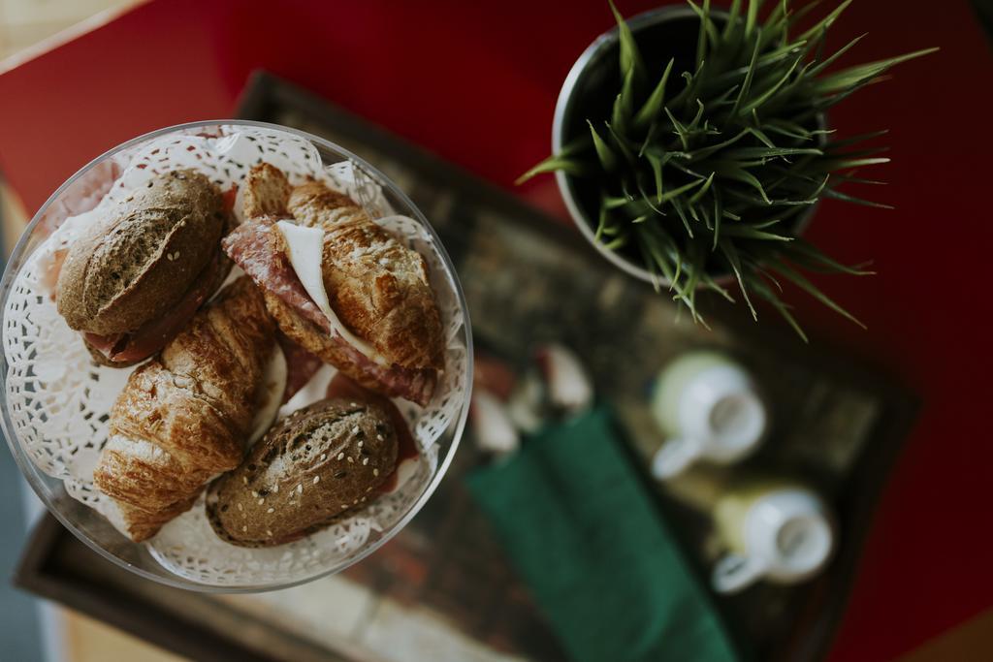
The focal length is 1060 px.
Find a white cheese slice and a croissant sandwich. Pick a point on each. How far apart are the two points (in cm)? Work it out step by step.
White cheese slice: pixel (314, 279), depth: about 47.0 cm
Croissant sandwich: pixel (187, 412), depth: about 47.1 cm
Difference across the image: about 8.2 cm
Depth difference = 47.1 - 47.0 = 0.1 cm
Total distance = sqrt(difference across the image^2 + depth difference^2) = sqrt(8.2^2 + 0.1^2) = 8.2 cm
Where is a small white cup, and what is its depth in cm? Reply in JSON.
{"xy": [705, 413], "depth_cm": 69.6}
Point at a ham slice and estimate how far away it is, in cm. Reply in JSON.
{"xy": [297, 298], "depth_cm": 47.4}
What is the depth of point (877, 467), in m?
0.725
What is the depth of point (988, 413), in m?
0.735
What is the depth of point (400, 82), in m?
0.692
